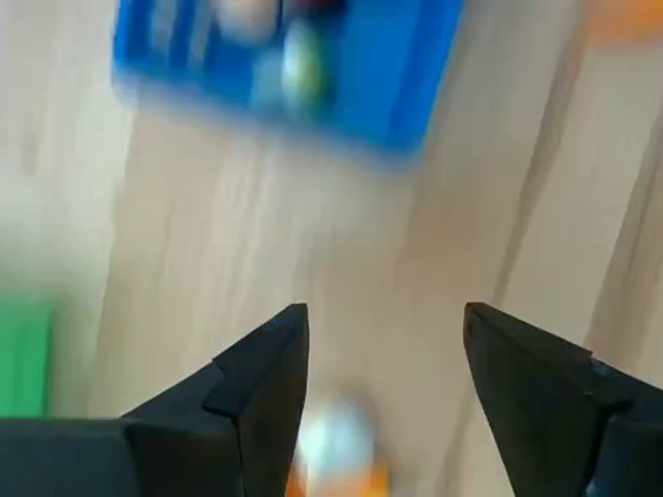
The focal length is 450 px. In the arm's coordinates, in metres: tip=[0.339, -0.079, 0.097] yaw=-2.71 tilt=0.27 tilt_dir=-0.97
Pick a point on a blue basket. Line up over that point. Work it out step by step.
Blue basket: pixel (384, 83)
Going straight down, the gripper lands at: (376, 276)
Gap right in the image ≈ 0.003 m
Gap up in the image ≈ 0.086 m
Image right, in the arm's axes = (cos(yaw), sin(yaw)) = (cos(-2.71), sin(-2.71)) = (-0.908, -0.418)
Image up, in the arm's axes = (-sin(yaw), cos(yaw)) = (0.418, -0.908)
Move = gap right * image right + gap up * image up = 0.003 * (-0.908, -0.418) + 0.086 * (0.418, -0.908) = (0.033, -0.079) m
New position = tip + move = (0.339, -0.079) + (0.033, -0.079) = (0.372, -0.158) m
Length of the move = sqrt(0.033^2 + (-0.079)^2) = 0.086 m
Lined up already (within 0.02 m)? 0.086 >= 0.02, so no
